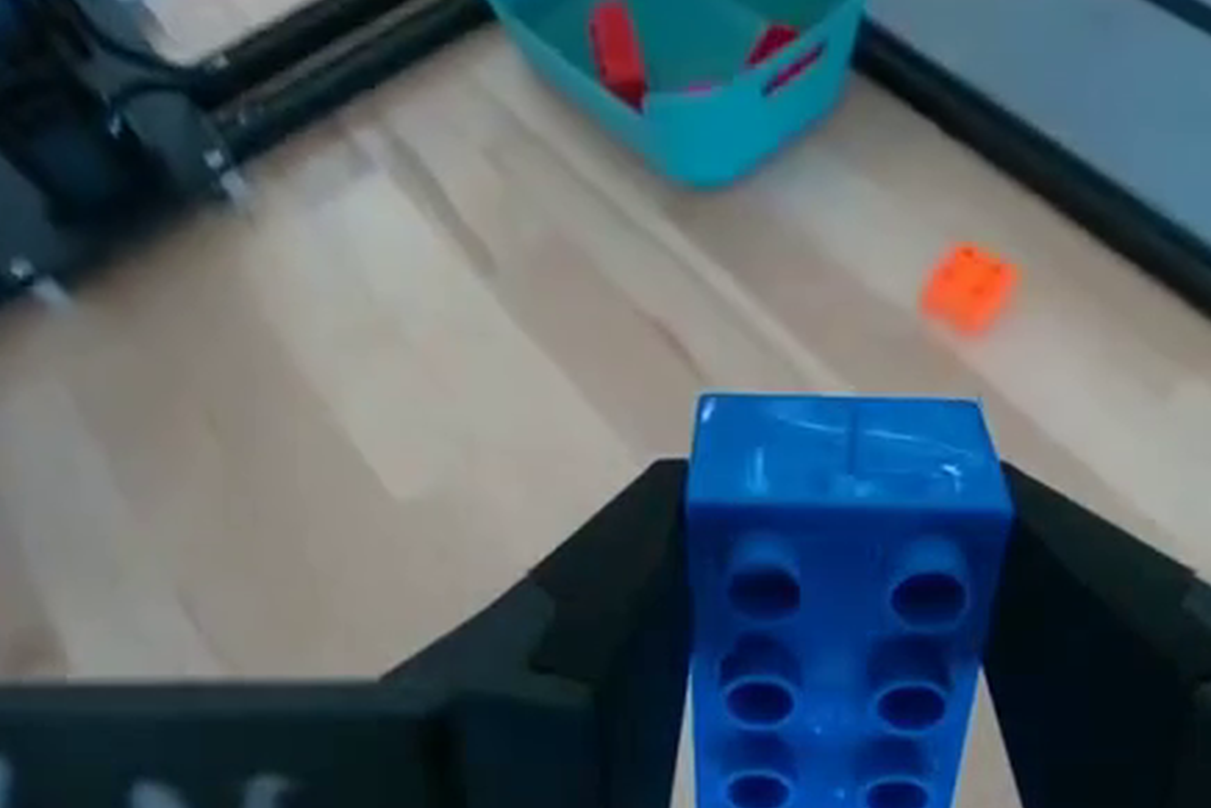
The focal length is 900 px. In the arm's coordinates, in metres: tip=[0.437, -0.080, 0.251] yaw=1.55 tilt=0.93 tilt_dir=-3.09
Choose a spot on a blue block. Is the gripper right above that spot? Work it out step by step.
Blue block: pixel (848, 501)
Where the gripper would land: (816, 524)
Gap right in the picture ≈ 0.003 m
Gap up in the picture ≈ -0.005 m, ignoring height (the point only appears above the landing spot because of the viewpoint)
Picture right, in the arm's axes = (cos(yaw), sin(yaw)) = (cos(1.55), sin(1.55)) = (0.021, 1.000)
Picture up, in the arm's axes = (-sin(yaw), cos(yaw)) = (-1.000, 0.021)
Move = gap right * picture right + gap up * picture up = 0.003 * (0.021, 1.000) + (-0.005) * (-1.000, 0.021) = (0.005, 0.003) m
Target = tip + move = (0.437, -0.080) + (0.005, 0.003) = (0.442, -0.077) m
Distance to move = sqrt(0.005^2 + 0.003^2) = 0.006 m
Lined up (within 0.02 m)? 0.006 < 0.02, so yes
